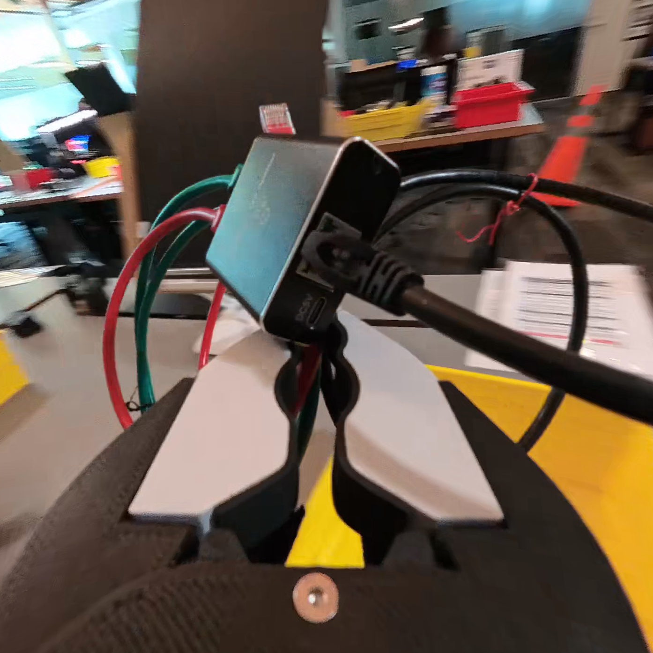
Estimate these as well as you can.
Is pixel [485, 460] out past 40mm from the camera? Yes.
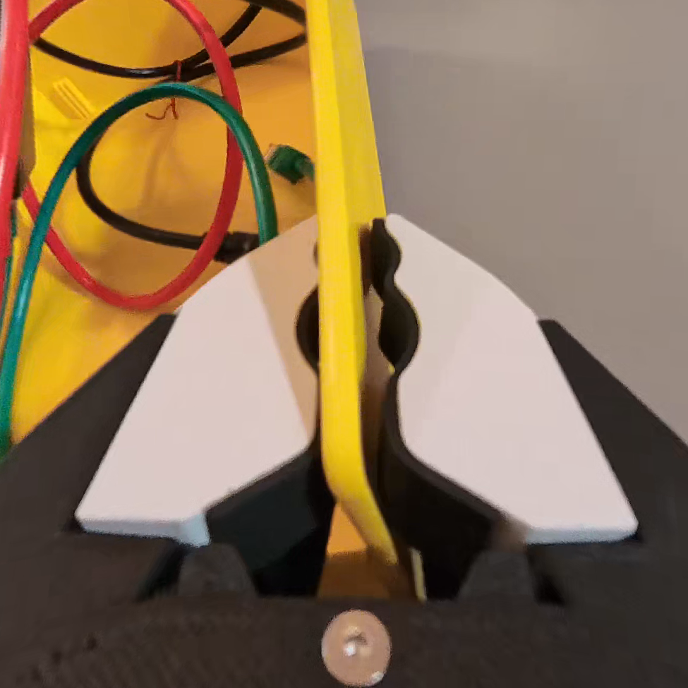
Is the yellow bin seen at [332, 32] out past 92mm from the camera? Yes.
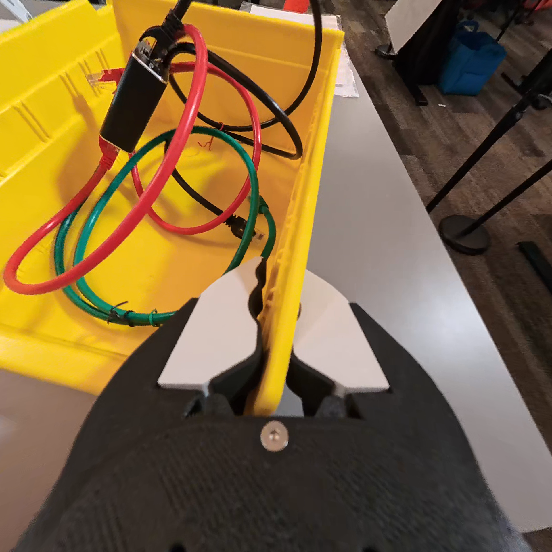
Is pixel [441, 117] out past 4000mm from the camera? No.
